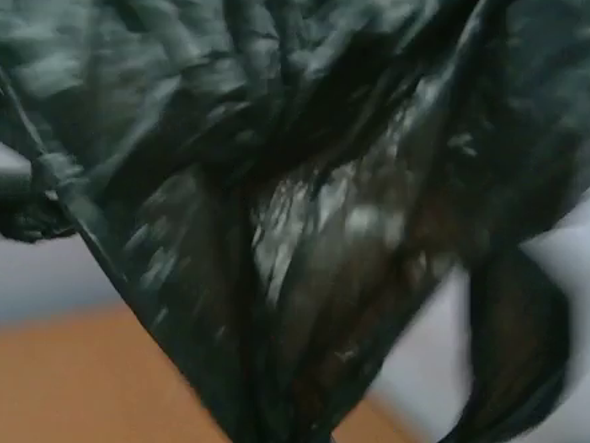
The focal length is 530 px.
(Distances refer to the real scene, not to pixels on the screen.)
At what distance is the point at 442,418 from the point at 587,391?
22.0 centimetres

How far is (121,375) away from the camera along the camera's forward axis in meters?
0.696

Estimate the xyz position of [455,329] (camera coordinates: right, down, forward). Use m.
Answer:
(0.219, 0.148, 0.710)

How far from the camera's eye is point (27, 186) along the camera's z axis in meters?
0.216

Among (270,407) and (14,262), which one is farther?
(14,262)

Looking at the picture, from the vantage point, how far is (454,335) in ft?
2.334

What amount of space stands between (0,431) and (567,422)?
2.166 ft

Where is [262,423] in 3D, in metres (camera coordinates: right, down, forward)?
(-0.005, 0.030, 0.077)

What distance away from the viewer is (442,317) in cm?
72.5

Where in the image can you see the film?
(300, 208)

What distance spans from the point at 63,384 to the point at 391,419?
44.4 centimetres

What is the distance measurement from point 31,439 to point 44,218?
1.580ft

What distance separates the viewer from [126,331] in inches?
30.55

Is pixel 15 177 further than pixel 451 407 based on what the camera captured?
No

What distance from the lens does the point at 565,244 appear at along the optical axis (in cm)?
57.7

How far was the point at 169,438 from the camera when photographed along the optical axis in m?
0.618

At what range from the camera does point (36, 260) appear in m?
0.839

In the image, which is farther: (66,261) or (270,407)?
(66,261)
